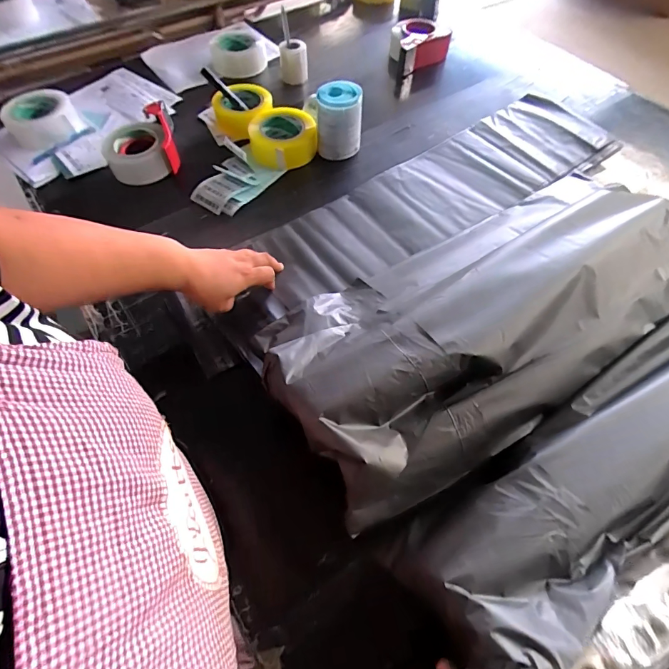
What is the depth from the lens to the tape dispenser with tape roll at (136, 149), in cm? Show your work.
Edge pixels: (102, 154), (171, 122)
Real size parallel to the image plane ≈ 13.9 cm
Size in pixels = √((171 - 102)² + (154 - 122)²) = 76 px
Focal length ≈ 410 px
Distance from the camera = focal length × real size / size in pixels = 410 × 13.9 / 76 = 75.0 cm
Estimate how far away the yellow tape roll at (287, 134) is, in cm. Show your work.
Edge pixels: (248, 137), (317, 137)
Real size parallel to the image plane ≈ 13.0 cm
Size in pixels = 317 - 248 = 69 px
Distance from the camera = focal length × real size / size in pixels = 410 × 13.0 / 69 = 77.2 cm
